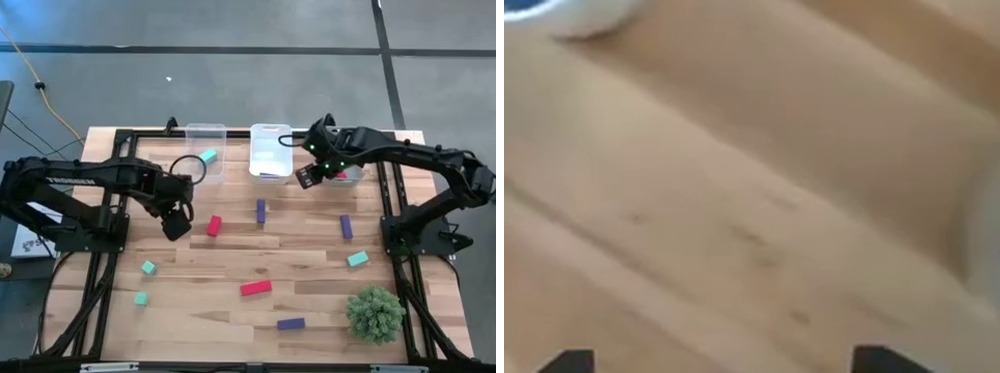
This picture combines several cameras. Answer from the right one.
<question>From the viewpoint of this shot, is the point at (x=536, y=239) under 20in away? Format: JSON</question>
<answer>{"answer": true}</answer>
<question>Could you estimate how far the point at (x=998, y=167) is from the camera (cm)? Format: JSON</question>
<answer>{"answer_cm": 24.7}</answer>
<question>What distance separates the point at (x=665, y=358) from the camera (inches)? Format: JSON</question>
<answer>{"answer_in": 9.7}</answer>
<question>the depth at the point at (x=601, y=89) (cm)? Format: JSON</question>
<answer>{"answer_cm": 24.5}</answer>
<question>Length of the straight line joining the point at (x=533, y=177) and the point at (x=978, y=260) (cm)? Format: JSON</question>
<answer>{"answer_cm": 13.1}</answer>
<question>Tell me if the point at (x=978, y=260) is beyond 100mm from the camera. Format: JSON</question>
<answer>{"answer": true}</answer>
